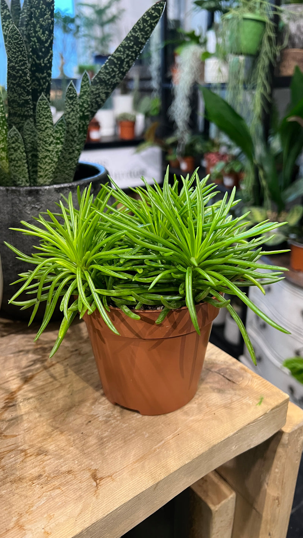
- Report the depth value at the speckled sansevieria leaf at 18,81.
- approximately 566 mm
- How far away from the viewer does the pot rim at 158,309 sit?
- approximately 454 mm
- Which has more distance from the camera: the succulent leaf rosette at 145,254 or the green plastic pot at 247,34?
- the green plastic pot
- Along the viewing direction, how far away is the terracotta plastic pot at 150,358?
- approximately 472 mm
